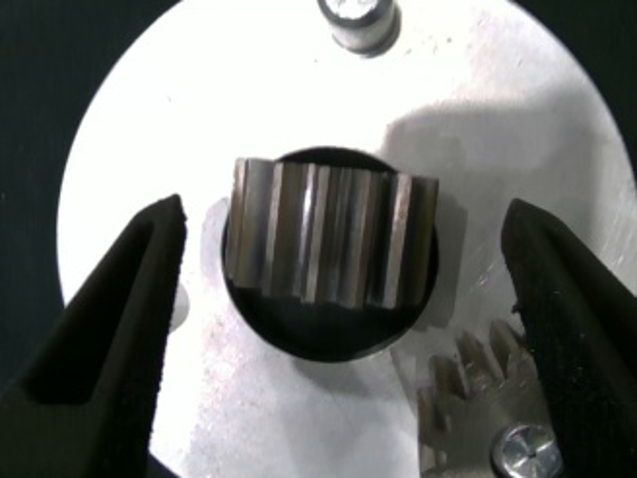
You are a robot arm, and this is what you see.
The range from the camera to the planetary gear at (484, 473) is 11.6 centimetres.
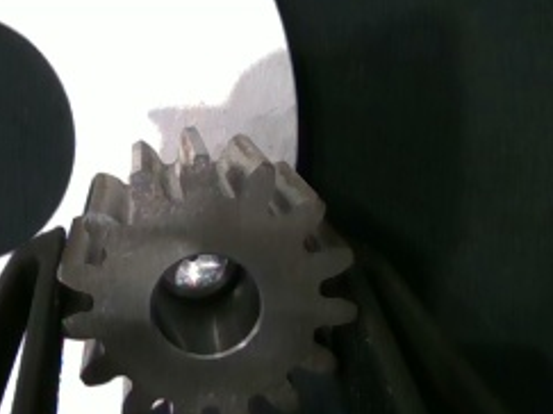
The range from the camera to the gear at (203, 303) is 11.6 centimetres.
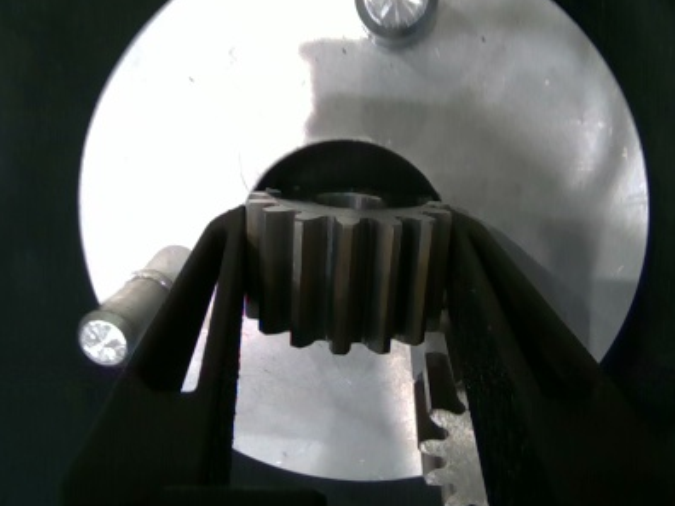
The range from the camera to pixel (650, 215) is 13.1 centimetres.
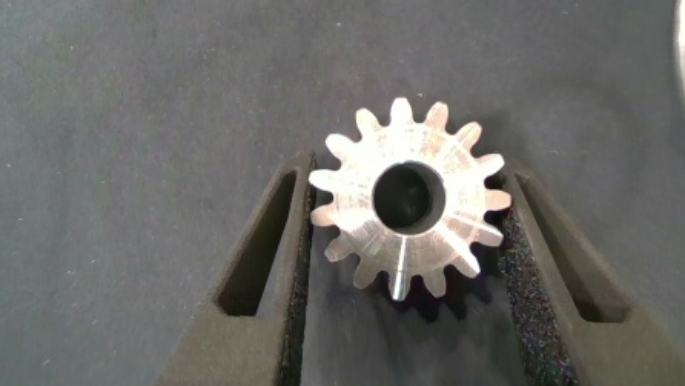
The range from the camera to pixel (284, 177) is 11.2 centimetres.
